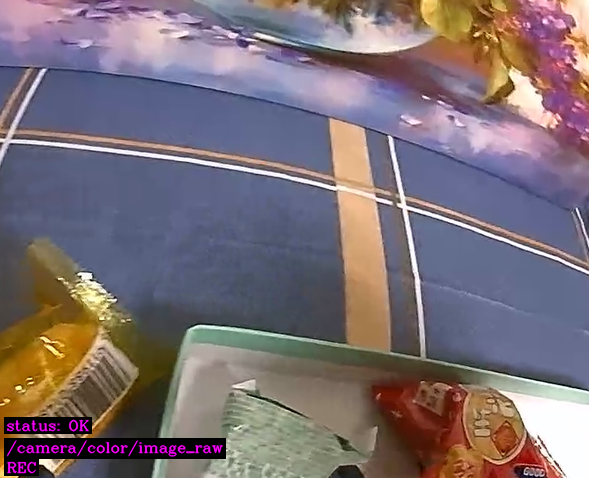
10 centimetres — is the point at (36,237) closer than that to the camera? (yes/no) no
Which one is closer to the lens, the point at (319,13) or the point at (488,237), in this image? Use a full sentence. The nearer to the camera, of the point at (319,13) and the point at (488,237), is the point at (319,13).
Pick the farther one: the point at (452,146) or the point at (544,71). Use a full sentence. Comparing the point at (452,146) with the point at (544,71), the object at greater depth is the point at (452,146).
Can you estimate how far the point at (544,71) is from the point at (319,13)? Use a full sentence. As the crow flies, the point at (319,13) to the point at (544,71) is 16.2 centimetres.
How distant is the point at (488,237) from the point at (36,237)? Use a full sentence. The point at (488,237) lies at a distance from the point at (36,237) of about 27.9 centimetres.
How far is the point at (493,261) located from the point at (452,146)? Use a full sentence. The distance from the point at (493,261) to the point at (452,146) is 9.2 centimetres.
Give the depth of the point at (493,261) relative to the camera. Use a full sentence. The distance from the camera to the point at (493,261) is 30.8 centimetres.
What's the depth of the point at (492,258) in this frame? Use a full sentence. The camera is separated from the point at (492,258) by 30.9 centimetres.
